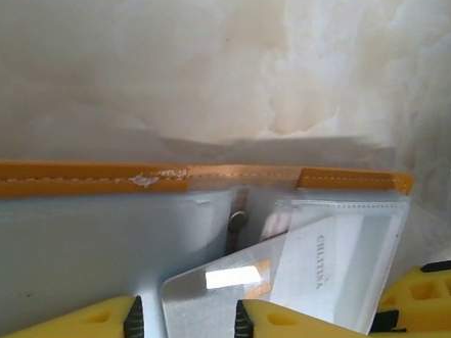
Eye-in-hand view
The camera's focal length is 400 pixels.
In its own frame, the gripper should go toward the pale grey credit card @ [199, 332] by 0.3 cm to the right and 0.9 cm down.
The pale grey credit card @ [199, 332] sits 10.2 cm from the camera.
